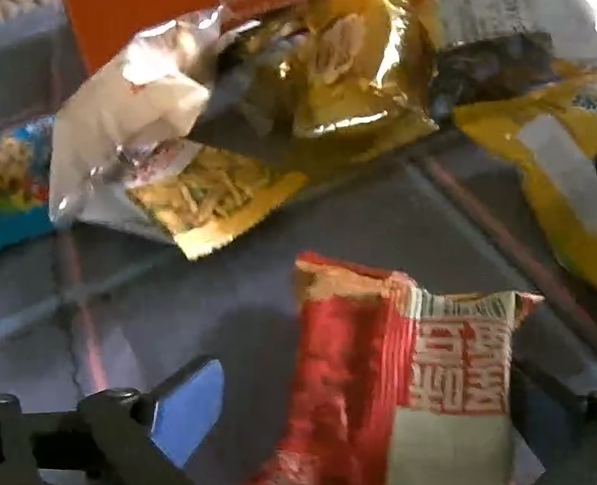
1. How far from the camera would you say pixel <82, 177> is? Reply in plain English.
22.8 cm, roughly.
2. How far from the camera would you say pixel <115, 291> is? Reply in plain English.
The camera is 21.8 cm from pixel <115, 291>.
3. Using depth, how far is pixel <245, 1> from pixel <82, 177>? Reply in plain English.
roughly 16.0 cm
